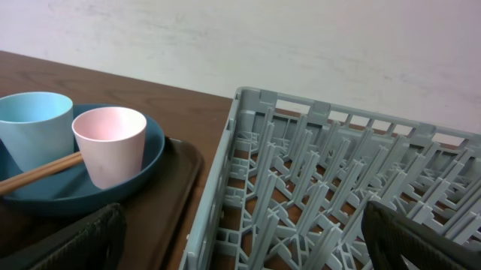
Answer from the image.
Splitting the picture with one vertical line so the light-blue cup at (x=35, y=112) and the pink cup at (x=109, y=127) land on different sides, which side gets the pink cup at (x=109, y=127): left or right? Right.
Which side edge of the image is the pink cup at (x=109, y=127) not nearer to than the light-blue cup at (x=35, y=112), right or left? Left.
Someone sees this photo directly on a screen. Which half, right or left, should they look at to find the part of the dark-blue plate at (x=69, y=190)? Left.
